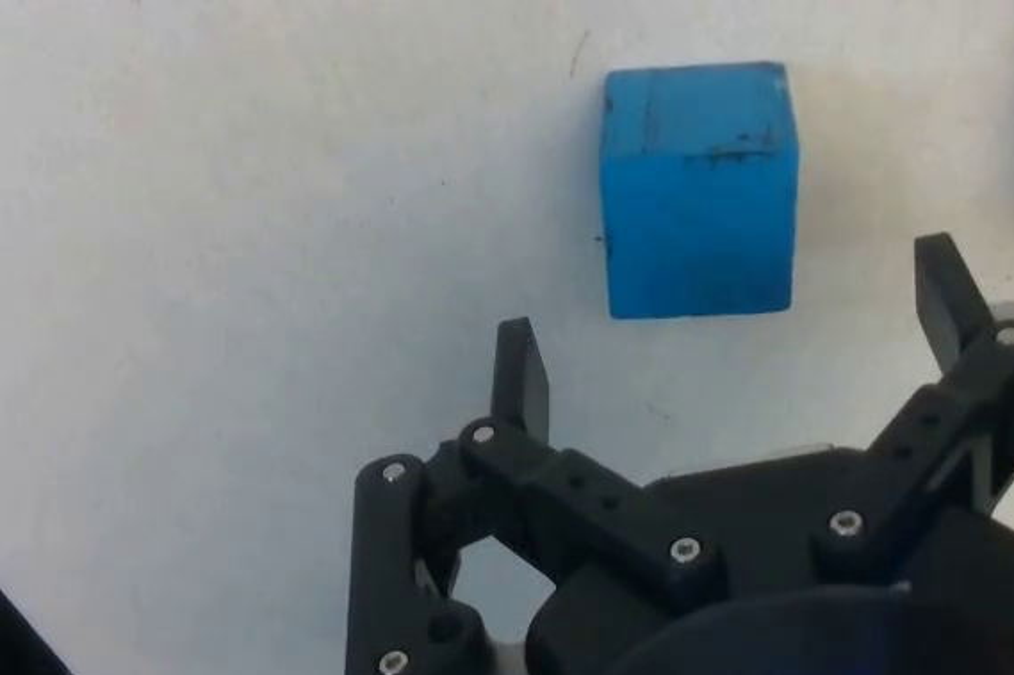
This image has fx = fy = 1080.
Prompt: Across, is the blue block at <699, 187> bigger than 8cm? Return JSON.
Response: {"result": false}

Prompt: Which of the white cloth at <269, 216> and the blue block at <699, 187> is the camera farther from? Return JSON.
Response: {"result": "white cloth"}

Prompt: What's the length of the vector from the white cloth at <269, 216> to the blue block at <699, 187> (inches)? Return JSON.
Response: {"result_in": 5.7}

